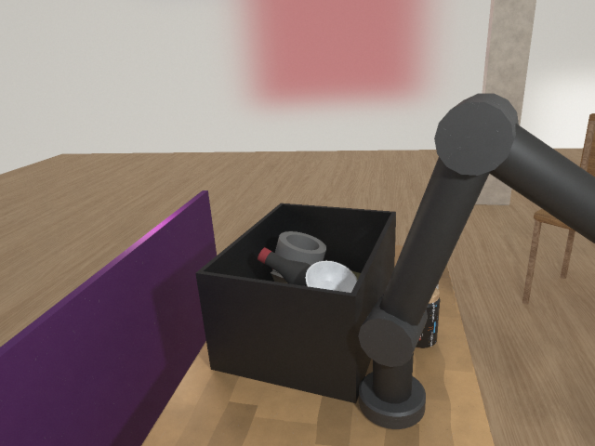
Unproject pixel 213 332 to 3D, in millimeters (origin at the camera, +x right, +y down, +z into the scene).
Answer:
(-162, 210, 841)

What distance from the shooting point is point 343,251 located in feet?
3.676

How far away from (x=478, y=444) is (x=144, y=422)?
796mm

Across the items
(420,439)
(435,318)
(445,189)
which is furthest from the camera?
(435,318)

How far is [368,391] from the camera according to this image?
755 millimetres

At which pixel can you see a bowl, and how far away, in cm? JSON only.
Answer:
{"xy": [330, 276], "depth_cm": 85.3}

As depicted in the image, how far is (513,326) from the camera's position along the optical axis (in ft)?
6.382

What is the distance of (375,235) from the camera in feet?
3.519

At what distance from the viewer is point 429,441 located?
0.695 m

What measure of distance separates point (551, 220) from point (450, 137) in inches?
64.99

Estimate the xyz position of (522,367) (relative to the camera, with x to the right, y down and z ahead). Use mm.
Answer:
(875, 563, 1701)

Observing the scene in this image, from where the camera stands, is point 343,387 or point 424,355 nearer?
point 343,387

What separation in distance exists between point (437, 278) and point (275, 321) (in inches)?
11.69

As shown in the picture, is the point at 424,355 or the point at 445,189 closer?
the point at 445,189

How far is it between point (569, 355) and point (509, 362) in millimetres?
254

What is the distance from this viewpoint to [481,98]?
527 mm

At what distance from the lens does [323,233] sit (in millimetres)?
1122

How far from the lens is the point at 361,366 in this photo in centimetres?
79.2
